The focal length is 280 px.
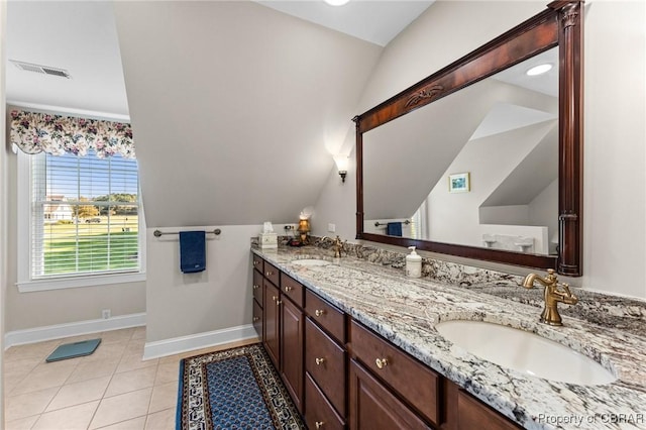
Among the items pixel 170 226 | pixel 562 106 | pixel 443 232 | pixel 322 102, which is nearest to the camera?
pixel 562 106

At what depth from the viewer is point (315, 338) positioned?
1.47m

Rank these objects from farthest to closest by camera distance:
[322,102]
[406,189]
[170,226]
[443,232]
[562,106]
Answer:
[170,226] → [322,102] → [406,189] → [443,232] → [562,106]

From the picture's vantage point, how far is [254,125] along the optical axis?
2.23 metres

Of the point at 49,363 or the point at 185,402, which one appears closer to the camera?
the point at 185,402

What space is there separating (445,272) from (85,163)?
3.80 m

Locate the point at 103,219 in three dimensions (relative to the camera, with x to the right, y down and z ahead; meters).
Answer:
(-2.53, 0.05, 3.24)

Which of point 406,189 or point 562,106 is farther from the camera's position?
point 406,189

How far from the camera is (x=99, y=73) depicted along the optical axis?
87.4 inches

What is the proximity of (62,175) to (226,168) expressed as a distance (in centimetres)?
209

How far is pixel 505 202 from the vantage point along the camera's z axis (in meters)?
1.29

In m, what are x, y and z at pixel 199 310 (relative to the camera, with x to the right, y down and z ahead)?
(-1.22, 0.94, 2.78)

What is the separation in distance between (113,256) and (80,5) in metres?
2.65

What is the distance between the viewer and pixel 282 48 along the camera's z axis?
1860 millimetres

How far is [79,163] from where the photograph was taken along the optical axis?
3115 millimetres

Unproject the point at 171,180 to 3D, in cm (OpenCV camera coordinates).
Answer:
(-127, -29, 236)

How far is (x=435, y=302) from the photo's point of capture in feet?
3.84

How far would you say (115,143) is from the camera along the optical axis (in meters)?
3.13

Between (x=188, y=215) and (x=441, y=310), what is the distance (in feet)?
7.78

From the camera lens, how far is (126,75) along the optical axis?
174 cm

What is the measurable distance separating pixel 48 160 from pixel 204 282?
214 cm

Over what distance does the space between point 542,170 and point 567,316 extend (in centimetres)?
56

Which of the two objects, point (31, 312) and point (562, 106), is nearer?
point (562, 106)
